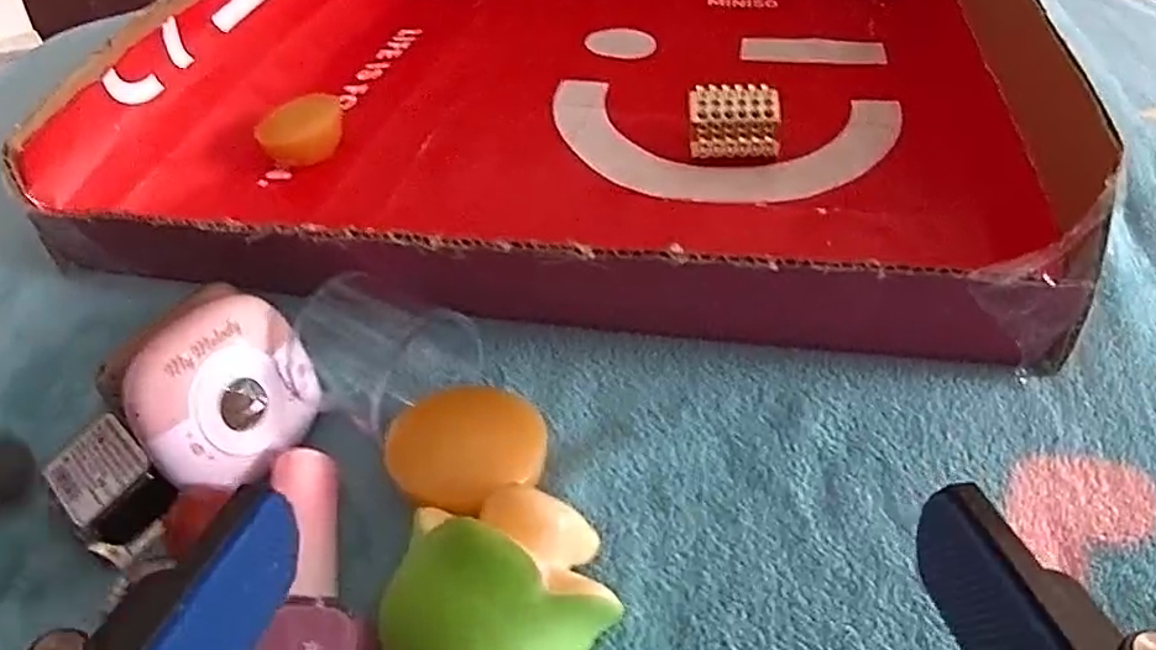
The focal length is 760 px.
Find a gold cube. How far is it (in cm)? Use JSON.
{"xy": [733, 121], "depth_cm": 24.7}
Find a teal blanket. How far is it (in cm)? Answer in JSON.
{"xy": [848, 528], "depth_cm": 15.8}
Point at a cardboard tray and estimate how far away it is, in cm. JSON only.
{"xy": [553, 271], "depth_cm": 18.3}
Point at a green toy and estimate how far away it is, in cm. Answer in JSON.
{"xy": [484, 635], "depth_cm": 12.2}
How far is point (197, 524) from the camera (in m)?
0.15
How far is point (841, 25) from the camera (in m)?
0.34
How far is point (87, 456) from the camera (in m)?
0.17
